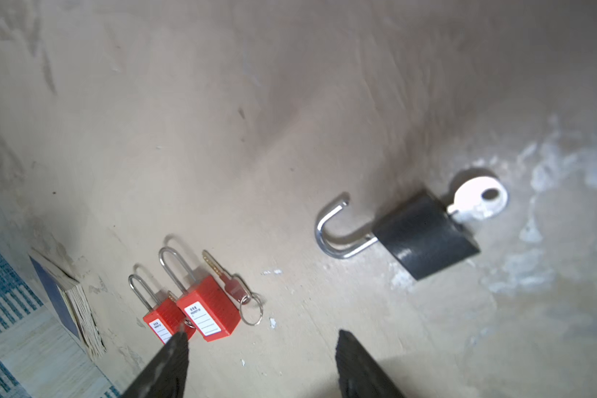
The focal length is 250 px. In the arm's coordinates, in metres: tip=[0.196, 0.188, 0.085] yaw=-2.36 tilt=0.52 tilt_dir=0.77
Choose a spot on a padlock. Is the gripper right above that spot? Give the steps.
Padlock: at (204, 301)
Going straight down, the gripper lands at: (317, 249)
Error right in the image ≈ -0.079 m
Error up in the image ≈ -0.063 m
Image right, in the arm's axes = (cos(yaw), sin(yaw)) = (cos(-2.36), sin(-2.36)) = (-0.710, -0.704)
Image up, in the arm's axes = (-sin(yaw), cos(yaw)) = (0.704, -0.710)
Move = error right × image right + error up × image up = -0.079 × (-0.710, -0.704) + (-0.063) × (0.704, -0.710) = (0.012, 0.100) m
Target = tip + move = (0.196, 0.188) + (0.012, 0.100) = (0.208, 0.288) m
Distance to move = √(0.012² + 0.100²) = 0.101 m
Lined up (within 0.02 m)? 0.101 ≥ 0.02, so no
